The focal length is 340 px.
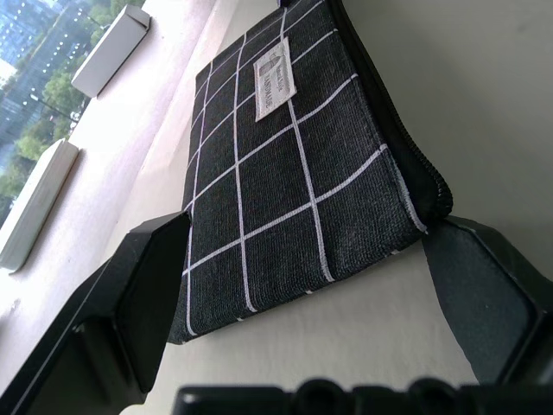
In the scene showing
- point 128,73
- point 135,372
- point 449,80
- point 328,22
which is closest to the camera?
point 135,372

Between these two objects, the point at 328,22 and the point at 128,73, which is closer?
the point at 328,22

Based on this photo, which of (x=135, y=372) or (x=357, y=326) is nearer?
(x=135, y=372)

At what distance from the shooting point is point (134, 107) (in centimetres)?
37.3

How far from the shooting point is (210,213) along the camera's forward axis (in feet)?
0.496

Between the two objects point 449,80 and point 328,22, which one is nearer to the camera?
point 449,80

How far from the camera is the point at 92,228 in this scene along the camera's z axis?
0.964 feet

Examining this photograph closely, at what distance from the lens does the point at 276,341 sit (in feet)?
0.373

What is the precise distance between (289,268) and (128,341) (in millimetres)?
59

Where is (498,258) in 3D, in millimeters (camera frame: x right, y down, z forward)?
(45, 10, 67)

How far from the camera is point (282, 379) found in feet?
0.355

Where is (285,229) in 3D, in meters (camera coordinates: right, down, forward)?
(0.004, 0.007, 0.119)

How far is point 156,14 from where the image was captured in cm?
51.0

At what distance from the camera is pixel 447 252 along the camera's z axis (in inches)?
3.39

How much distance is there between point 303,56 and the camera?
0.506ft

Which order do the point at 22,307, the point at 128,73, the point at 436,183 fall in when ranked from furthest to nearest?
the point at 128,73 > the point at 22,307 > the point at 436,183

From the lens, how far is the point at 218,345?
0.427ft

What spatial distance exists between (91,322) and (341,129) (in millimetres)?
93

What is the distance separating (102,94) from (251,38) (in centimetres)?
41.9

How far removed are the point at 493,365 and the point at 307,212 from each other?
6.5 cm

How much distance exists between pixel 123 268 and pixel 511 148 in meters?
0.098

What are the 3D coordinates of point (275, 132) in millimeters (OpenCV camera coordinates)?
(1, -32, 144)
